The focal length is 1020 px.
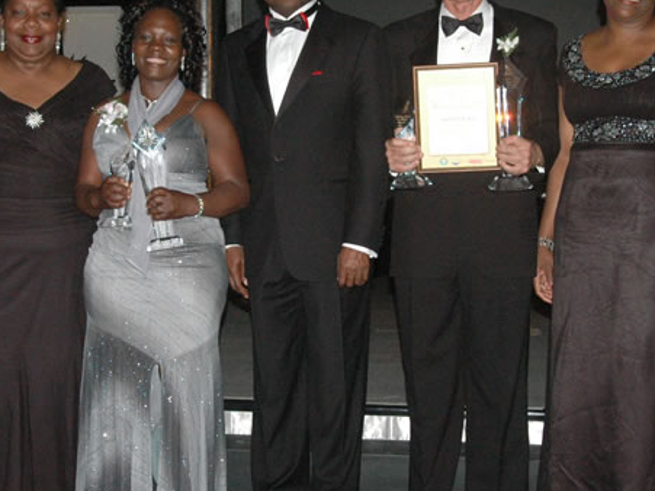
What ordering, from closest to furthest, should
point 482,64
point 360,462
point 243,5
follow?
1. point 482,64
2. point 360,462
3. point 243,5

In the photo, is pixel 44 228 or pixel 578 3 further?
pixel 578 3

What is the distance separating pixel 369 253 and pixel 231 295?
5.47 m

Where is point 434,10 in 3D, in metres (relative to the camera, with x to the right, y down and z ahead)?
(0.35, -0.77, 3.30)

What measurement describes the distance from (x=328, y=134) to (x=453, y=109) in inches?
16.5

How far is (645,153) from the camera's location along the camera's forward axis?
10.3ft

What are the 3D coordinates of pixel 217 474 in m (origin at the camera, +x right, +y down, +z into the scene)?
(-0.37, 0.76, 3.41)

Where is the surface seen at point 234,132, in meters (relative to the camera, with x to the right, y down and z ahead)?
(-0.31, -0.38, 3.38)

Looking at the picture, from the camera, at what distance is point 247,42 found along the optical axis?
338 cm

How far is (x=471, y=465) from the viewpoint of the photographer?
10.7 feet

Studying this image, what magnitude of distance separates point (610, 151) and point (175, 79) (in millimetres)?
1427

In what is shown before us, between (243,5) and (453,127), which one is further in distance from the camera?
(243,5)

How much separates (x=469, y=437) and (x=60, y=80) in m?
1.82

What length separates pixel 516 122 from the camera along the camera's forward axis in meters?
3.14

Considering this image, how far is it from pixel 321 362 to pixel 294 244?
15.4 inches

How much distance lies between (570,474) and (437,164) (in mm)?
1079

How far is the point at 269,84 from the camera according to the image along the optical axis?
3323 millimetres

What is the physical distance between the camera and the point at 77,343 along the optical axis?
11.4 feet

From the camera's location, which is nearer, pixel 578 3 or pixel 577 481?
pixel 577 481

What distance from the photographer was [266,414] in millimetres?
3340

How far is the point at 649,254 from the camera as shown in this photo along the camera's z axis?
3162 mm

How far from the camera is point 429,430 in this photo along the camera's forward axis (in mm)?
3255

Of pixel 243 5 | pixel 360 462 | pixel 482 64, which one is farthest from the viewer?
pixel 243 5
